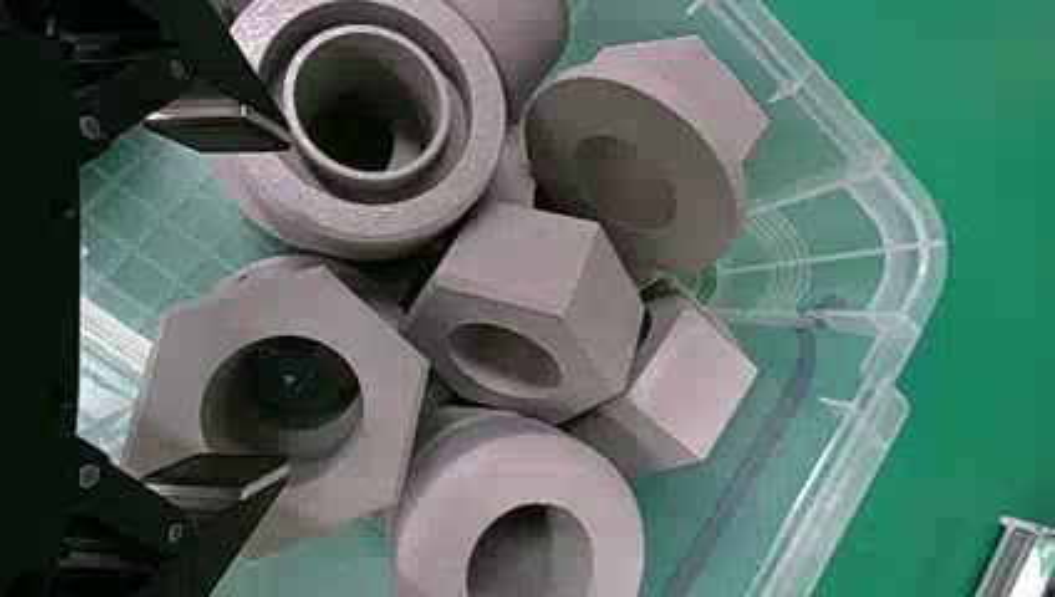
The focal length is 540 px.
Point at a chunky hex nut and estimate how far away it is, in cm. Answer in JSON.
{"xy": [526, 317], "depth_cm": 19.3}
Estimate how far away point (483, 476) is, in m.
0.193
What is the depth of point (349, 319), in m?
0.181
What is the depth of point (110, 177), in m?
0.248
